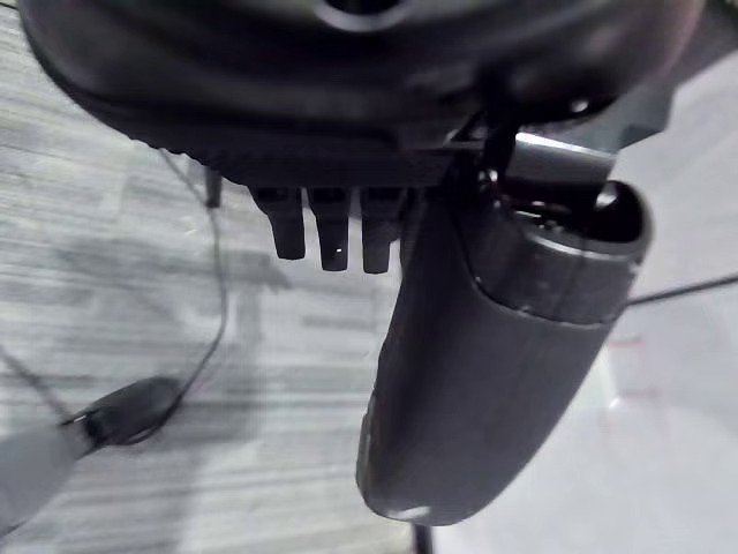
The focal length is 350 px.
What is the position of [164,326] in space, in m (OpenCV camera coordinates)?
(-0.371, 0.056, 0.596)

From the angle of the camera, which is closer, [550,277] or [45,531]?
[550,277]

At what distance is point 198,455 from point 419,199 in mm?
650

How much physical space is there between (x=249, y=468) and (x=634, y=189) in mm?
690

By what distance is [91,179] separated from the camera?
597 mm

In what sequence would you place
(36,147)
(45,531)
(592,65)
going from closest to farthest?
(592,65), (45,531), (36,147)

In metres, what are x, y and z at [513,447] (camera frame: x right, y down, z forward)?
(0.029, 0.034, 0.078)

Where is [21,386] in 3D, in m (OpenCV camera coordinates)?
(-0.514, 0.132, 0.494)

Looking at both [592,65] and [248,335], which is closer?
[592,65]

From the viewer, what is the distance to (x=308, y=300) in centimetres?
73.1

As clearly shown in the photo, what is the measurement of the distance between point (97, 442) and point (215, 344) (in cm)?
20.6

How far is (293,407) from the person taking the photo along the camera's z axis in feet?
2.177

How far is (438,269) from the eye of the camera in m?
0.064

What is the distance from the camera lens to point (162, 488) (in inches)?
21.45

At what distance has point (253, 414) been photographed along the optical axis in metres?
0.628

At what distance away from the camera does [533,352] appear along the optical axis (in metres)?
0.063

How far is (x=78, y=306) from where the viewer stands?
548 mm

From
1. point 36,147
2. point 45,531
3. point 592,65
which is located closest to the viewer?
point 592,65

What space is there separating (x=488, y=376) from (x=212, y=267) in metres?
0.681

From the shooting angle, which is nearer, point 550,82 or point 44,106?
point 550,82

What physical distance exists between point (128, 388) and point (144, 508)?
180mm

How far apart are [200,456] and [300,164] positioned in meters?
0.653

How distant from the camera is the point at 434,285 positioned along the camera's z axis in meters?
0.065
